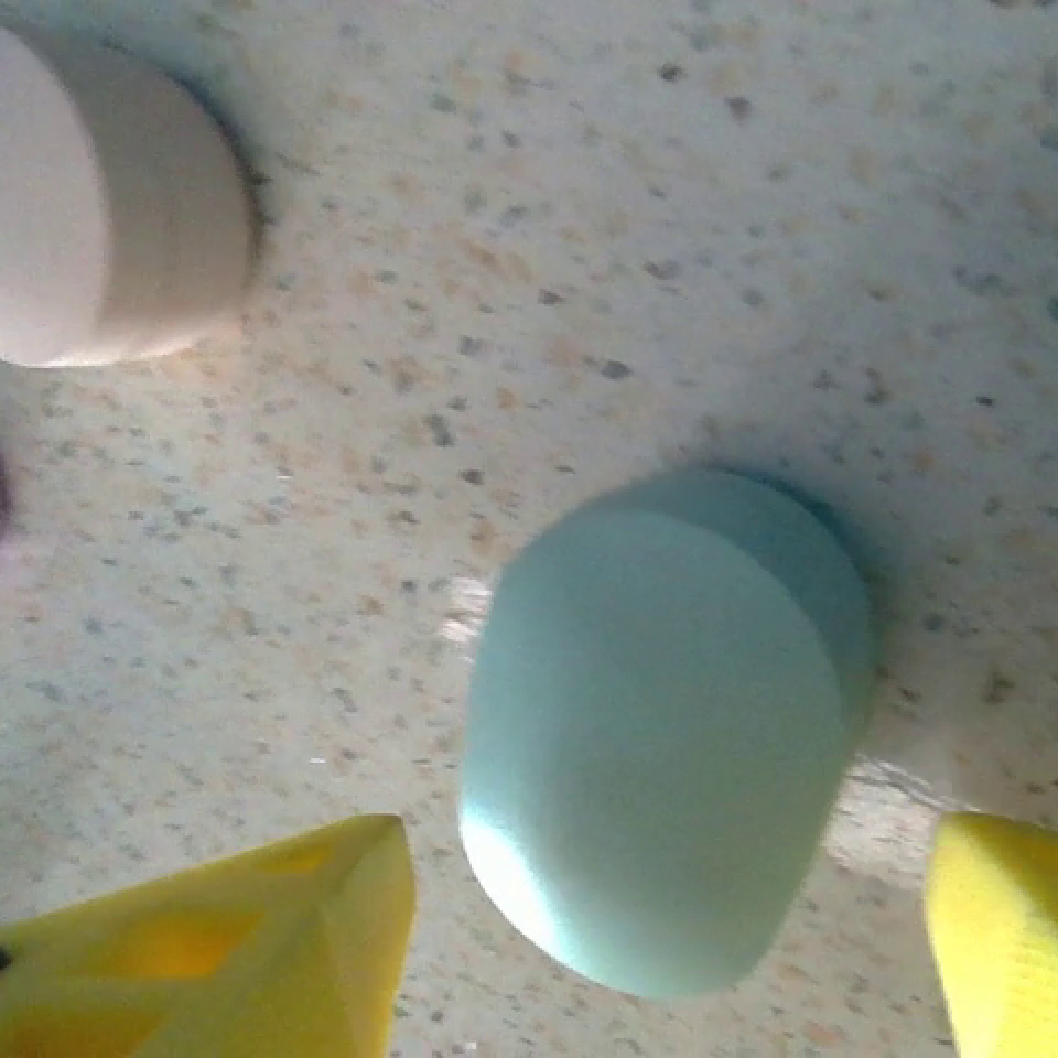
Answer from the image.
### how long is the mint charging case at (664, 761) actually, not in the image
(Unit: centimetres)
I'd say 5.5 centimetres.

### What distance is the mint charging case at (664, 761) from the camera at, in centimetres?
I'd say 7.9 centimetres.

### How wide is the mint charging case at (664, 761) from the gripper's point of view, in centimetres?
3.9 centimetres wide.

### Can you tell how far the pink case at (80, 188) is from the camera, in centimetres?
9.7 centimetres from the camera.

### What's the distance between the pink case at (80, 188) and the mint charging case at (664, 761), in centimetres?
Roughly 9.1 centimetres.

